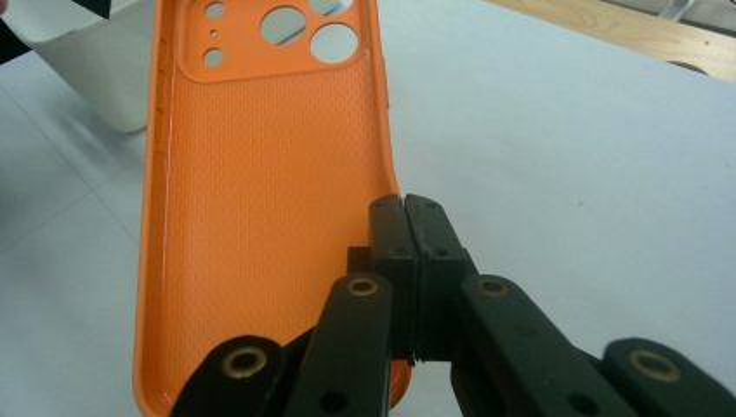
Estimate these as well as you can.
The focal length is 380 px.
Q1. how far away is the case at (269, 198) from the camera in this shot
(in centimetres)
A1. Estimated at 10.9 cm.

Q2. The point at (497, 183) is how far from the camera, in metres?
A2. Close to 0.265 m.

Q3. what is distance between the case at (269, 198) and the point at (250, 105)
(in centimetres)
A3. Estimated: 3.3 cm.

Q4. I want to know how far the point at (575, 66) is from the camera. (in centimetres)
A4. Its depth is about 32.3 cm.

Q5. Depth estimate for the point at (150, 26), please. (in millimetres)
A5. Depth: 275 mm.

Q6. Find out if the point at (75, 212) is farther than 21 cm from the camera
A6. yes

